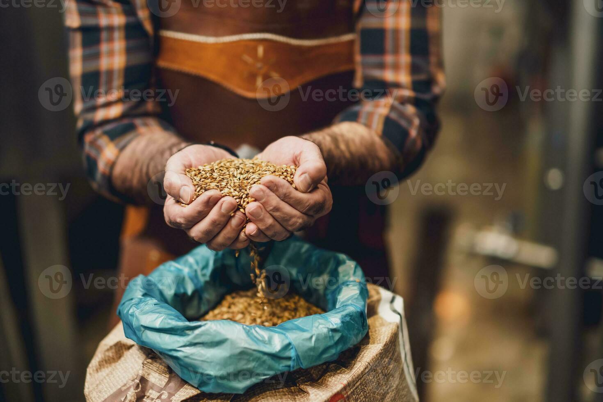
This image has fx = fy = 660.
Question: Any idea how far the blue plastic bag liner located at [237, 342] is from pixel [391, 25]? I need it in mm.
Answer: about 687 mm

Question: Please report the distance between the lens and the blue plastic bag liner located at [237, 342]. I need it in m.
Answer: about 0.835 m

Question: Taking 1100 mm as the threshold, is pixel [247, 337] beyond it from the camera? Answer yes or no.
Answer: no

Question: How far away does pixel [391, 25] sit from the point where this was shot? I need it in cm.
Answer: about 123.1 cm

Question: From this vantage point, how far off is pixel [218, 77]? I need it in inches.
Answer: about 47.6 in

